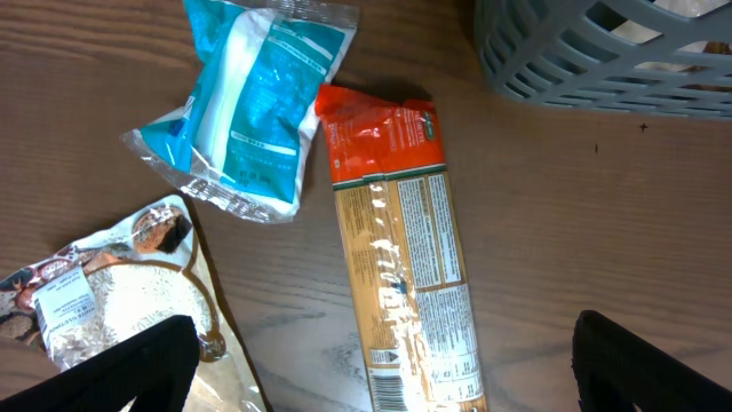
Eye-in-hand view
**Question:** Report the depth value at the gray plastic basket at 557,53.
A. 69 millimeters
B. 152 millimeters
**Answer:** B

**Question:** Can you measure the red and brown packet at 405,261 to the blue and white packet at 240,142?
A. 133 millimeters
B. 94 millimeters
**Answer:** A

